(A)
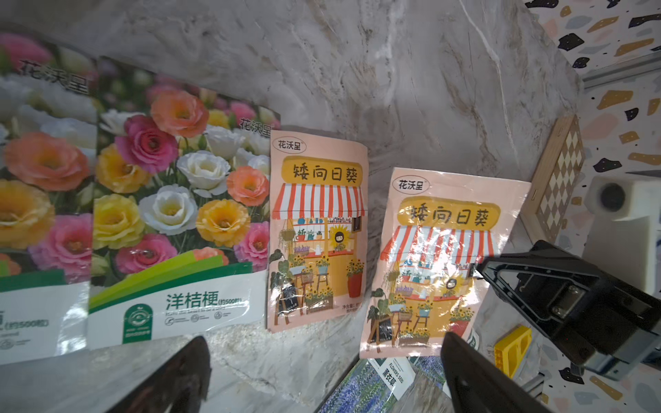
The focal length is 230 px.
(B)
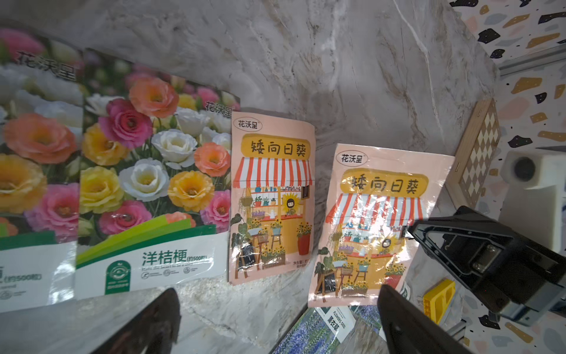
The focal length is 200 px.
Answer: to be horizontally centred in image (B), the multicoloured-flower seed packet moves right.
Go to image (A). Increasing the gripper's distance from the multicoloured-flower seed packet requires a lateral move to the right.
